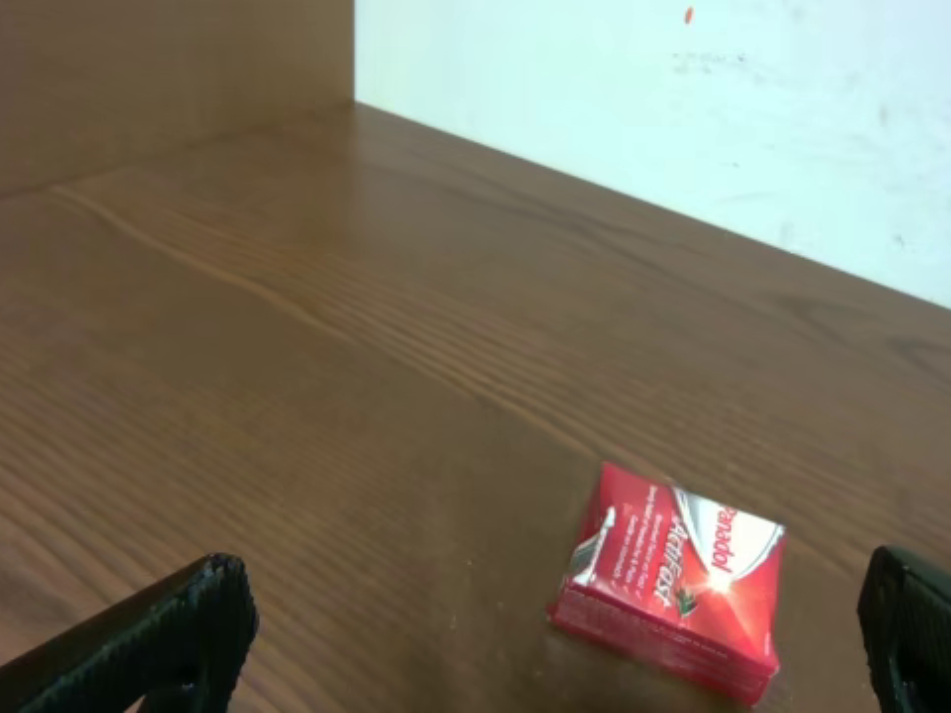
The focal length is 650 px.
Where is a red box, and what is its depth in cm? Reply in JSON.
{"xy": [670, 583], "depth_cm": 24.8}
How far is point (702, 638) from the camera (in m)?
0.237
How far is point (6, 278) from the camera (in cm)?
38.5
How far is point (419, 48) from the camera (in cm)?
65.1
